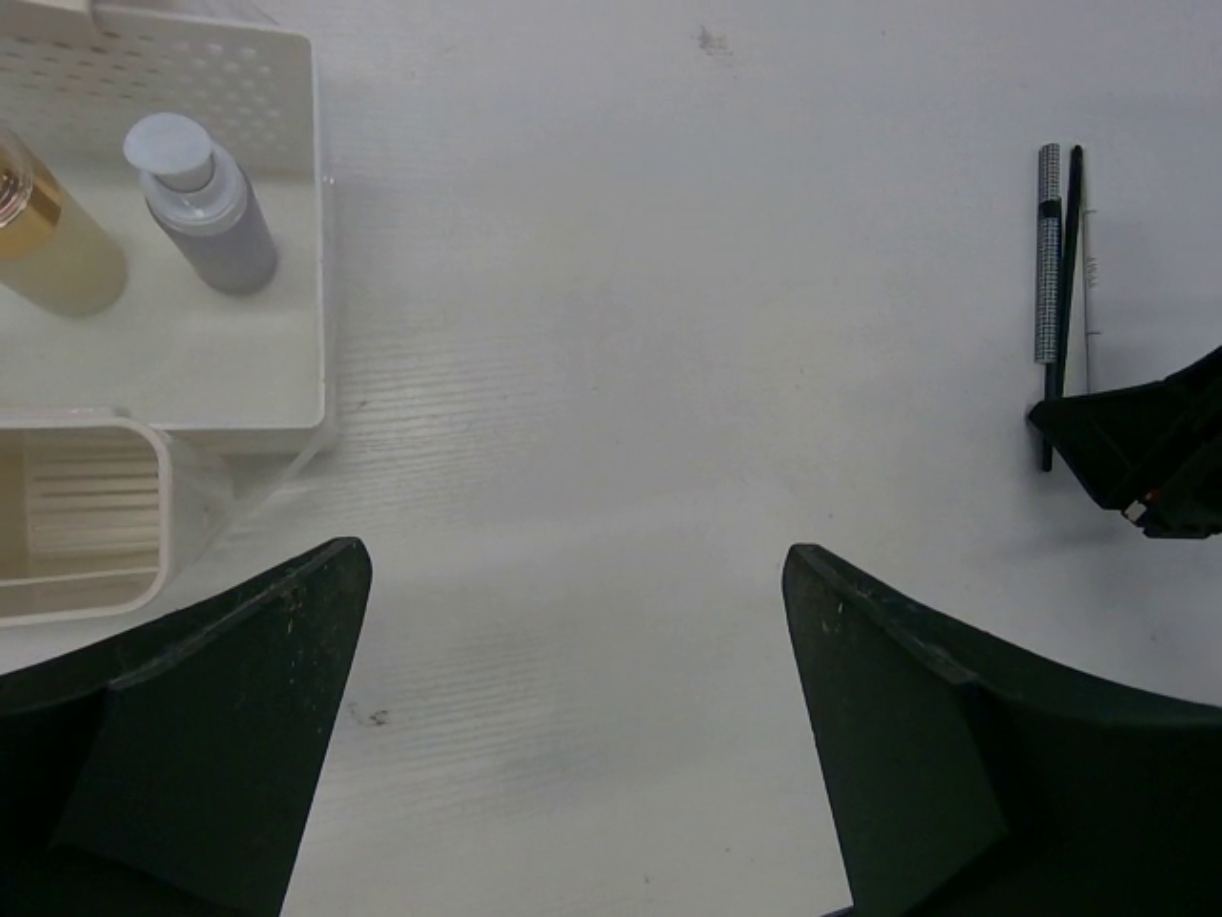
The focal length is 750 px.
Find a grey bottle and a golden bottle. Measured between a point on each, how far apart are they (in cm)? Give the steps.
Grey bottle: at (207, 207), depth ~ 21.7 cm
Golden bottle: at (48, 239), depth ~ 22.1 cm
Gap across the image ~ 5.1 cm
Depth gap = 22.1 - 21.7 = 0.4 cm
Total distance = sqrt(gap across the image**2 + depth gap**2) = sqrt(5.1**2 + 0.4**2) = 5.1 cm
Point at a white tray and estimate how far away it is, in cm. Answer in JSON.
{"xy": [230, 363], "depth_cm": 29.4}
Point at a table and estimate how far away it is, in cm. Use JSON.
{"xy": [669, 287], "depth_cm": 35.6}
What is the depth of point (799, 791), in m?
0.36
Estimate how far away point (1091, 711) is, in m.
0.06
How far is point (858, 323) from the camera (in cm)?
38.7
